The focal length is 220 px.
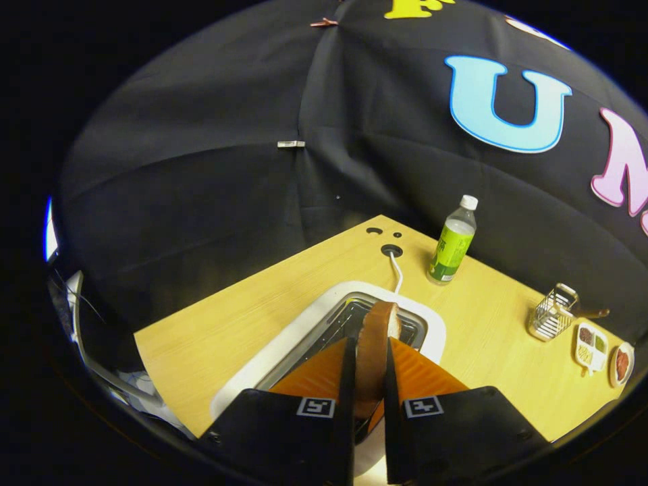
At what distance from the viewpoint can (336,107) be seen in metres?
0.628

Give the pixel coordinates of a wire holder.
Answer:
(551,314)

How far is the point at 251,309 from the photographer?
37.4 centimetres

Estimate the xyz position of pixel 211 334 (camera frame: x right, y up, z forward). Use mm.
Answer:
(-206, -173, 318)

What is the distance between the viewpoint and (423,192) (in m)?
0.552

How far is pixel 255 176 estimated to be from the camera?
0.677 m

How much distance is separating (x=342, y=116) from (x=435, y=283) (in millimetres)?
658

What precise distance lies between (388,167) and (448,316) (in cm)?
49.8

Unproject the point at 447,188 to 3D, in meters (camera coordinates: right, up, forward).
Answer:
(0.312, 0.168, 0.493)

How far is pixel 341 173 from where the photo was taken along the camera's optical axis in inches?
28.74

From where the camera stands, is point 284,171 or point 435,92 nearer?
point 435,92

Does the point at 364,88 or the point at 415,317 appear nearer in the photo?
the point at 415,317

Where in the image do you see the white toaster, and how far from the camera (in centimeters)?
(430,324), 15.4 centimeters

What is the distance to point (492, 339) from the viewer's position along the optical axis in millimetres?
265

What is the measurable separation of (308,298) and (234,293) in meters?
0.154

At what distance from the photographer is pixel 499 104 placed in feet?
0.924

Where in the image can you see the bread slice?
(376, 341)

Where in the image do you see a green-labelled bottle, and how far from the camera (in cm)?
(452, 241), 34.9 cm

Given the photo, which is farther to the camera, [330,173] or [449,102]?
[330,173]

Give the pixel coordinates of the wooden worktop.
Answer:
(251, 304)

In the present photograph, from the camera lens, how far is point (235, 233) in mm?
708

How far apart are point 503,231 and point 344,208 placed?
0.548 meters
